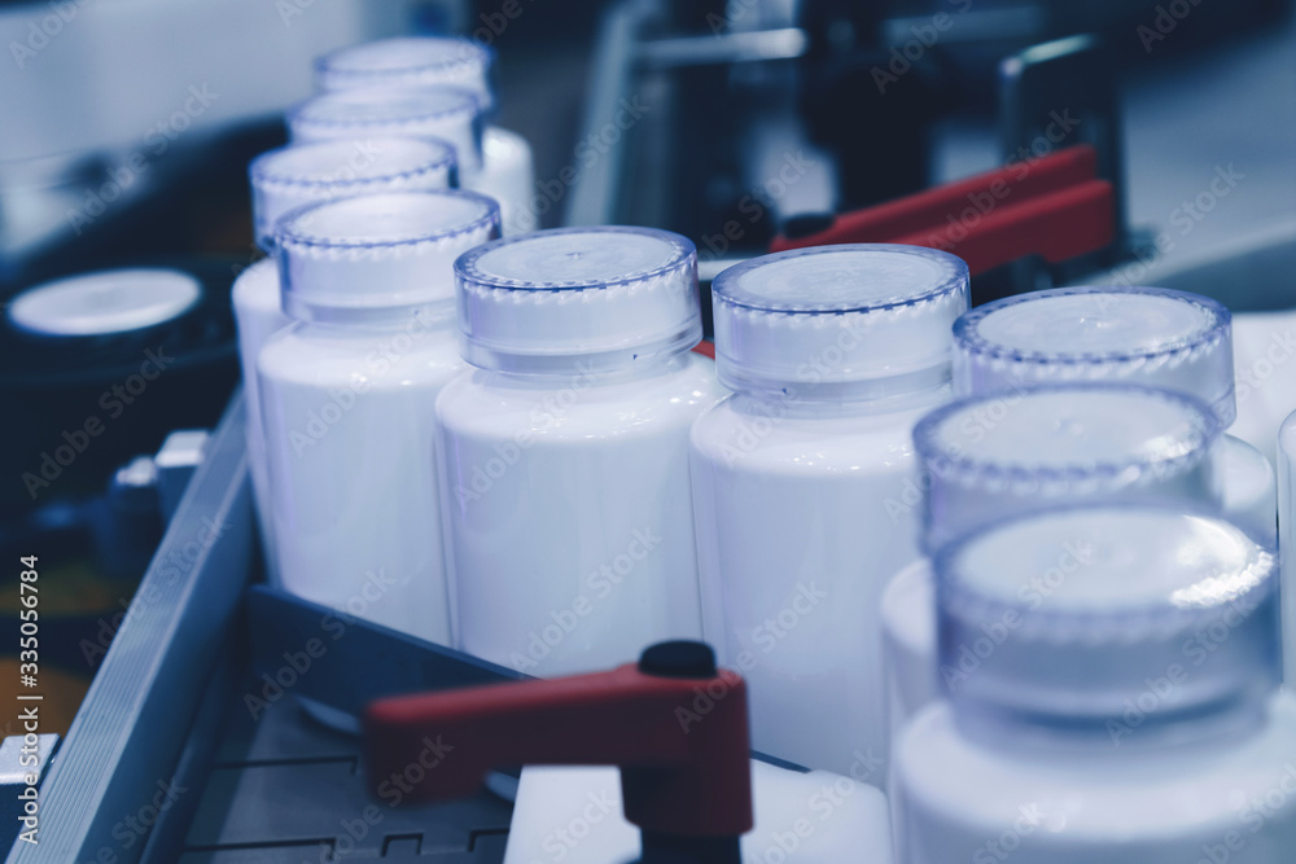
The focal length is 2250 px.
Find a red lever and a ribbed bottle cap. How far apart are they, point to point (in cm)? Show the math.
Red lever: at (590, 726), depth ≈ 38.9 cm
Ribbed bottle cap: at (1107, 618), depth ≈ 34.7 cm
Difference across the image ≈ 8.4 cm
Depth difference = 38.9 - 34.7 = 4.2 cm
Distance = sqrt(difference across the image^2 + depth difference^2) = sqrt(8.4^2 + 4.2^2) = 9.4 cm
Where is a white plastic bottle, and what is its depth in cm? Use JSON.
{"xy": [817, 478], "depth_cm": 45.0}
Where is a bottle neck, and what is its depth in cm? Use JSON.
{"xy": [1116, 727], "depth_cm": 35.1}
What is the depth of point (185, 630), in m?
0.574
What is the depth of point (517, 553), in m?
0.504
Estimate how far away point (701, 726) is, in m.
0.401
